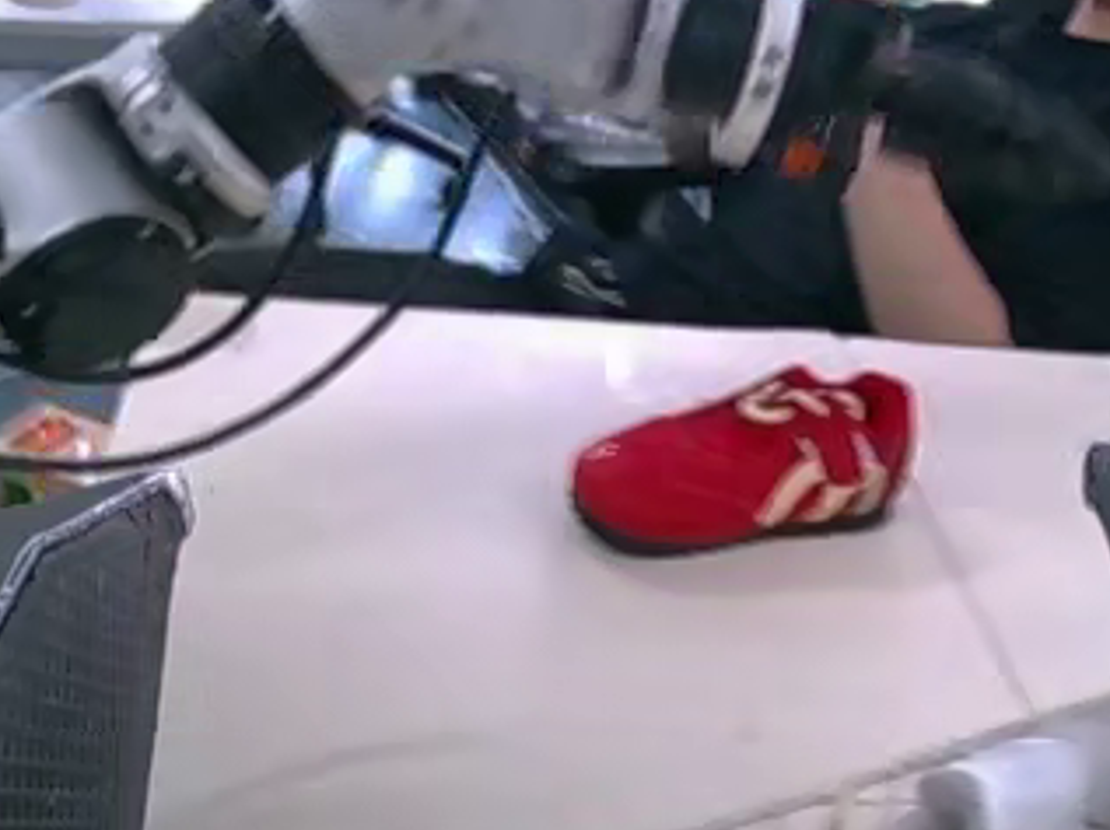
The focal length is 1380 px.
(1) For a two-finger grasp, how wide is the red shoe near [803, 453]?
Solution: About 6.4 centimetres.
(2) Compute the real length of the red shoe near [803, 453].
Solution: Estimated 15.6 centimetres.
(3) Please report the distance between the lens and the red shoe near [803, 453].
Solution: 60.3 centimetres from the camera.
